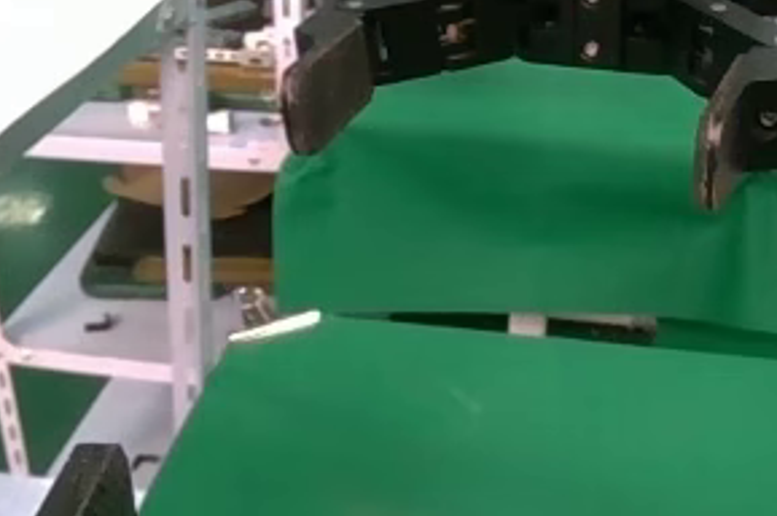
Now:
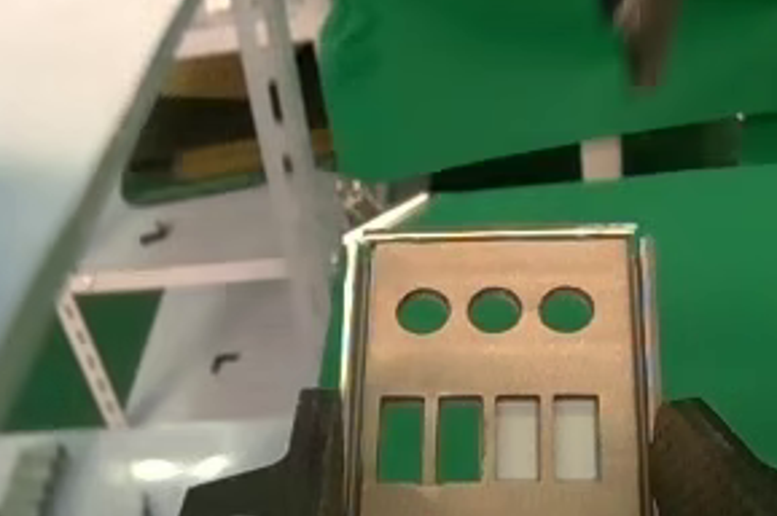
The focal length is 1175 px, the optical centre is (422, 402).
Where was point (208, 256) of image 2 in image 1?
[144, 354]
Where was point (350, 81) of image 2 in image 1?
[302, 215]
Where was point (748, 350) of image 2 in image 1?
[560, 496]
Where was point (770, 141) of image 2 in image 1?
[678, 345]
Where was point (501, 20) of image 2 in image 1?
[448, 187]
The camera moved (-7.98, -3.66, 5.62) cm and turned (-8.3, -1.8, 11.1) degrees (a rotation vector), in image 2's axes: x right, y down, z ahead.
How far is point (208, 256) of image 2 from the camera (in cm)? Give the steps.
Same point in image 1: (144, 354)
Lens distortion: small
Without the rotation = (144, 354) rotated by (8.3, 1.8, -11.1) degrees = (159, 235)
Shift in x = 159 - 208 = -49 px
Pixels from centre = 159 - 422 = -263 px
Depth = (focal length · move right - pixels from centre · move ahead) / shift = (1175 · (-7.98) - (-263) · 5.62) / (-49) = (-9376.5 - (-1478.06)) / (-49) = -7898.44 / (-49) = 161.2 cm
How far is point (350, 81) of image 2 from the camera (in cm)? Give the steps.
Same point in image 1: (302, 215)
Lens distortion: small
Without the rotation = (302, 215) rotated by (8.3, 1.8, -11.1) degrees = (284, 61)
Shift in x = 284 - 350 = -66 px
Pixels from centre = 284 - 422 = -138 px
Depth = (focal length · move right - pixels from centre · move ahead) / shift = (1175 · (-7.98) - (-138) · 5.62) / (-66) = (-9376.5 - (-775.56)) / (-66) = -8600.94 / (-66) = 130.3 cm
